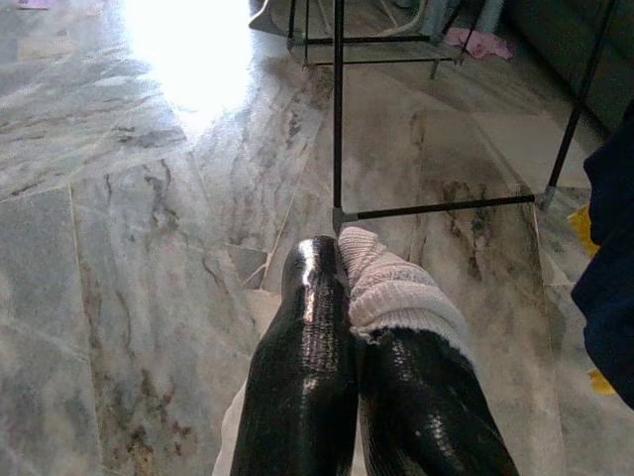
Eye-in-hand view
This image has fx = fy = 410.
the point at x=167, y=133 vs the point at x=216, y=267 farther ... The point at x=167, y=133.
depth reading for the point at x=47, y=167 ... 0.972 m.
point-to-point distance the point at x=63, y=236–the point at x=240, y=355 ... 0.480 m.
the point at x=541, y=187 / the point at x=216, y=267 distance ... 0.843 m.
